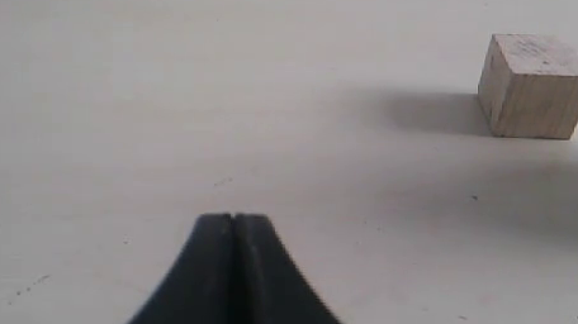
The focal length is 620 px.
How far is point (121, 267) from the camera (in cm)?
32.9
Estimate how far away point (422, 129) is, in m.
0.420
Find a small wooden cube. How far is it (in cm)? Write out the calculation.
Pixel: (536, 79)
Opposite edges: (534, 136), (537, 35)
Span in pixels = √((537 - 534)² + (136 - 35)²) = 101 px
Actual span ≈ 6.7 cm
Depth = focal length × actual span / span in pixels = 620 × 6.7 / 101 = 41.1 cm
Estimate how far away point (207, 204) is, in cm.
36.6
